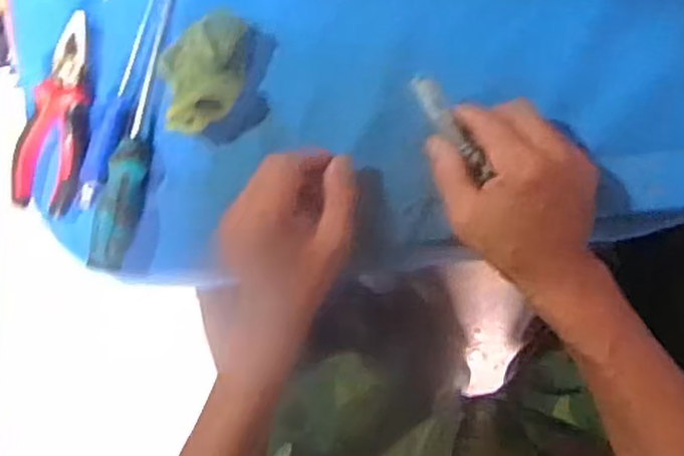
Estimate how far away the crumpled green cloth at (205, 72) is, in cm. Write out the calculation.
Edges: (204, 16), (203, 131)
True size parallel to the image plane ≈ 8.7 cm
Apparent size = √((204 − 203)² + (131 − 16)²) = 115 px
Focal length ≈ 700 px
Distance = focal length × true size ÷ apparent size = 700 × 8.7 ÷ 115 = 53.0 cm
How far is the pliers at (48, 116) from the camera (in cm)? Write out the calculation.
Edges: (70, 18), (28, 202)
True size parallel to the image plane ≈ 15.2 cm
Apparent size = √((70 − 28)² + (202 − 18)²) = 189 px
Distance = focal length × true size ÷ apparent size = 700 × 15.2 ÷ 189 = 56.3 cm
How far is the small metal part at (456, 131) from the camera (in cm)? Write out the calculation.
Edges: (415, 76), (486, 181)
True size parallel to the image plane ≈ 8.7 cm
Apparent size = √((486 − 415)² + (181 − 76)²) = 127 px
Distance = focal length × true size ÷ apparent size = 700 × 8.7 ÷ 127 = 48.0 cm
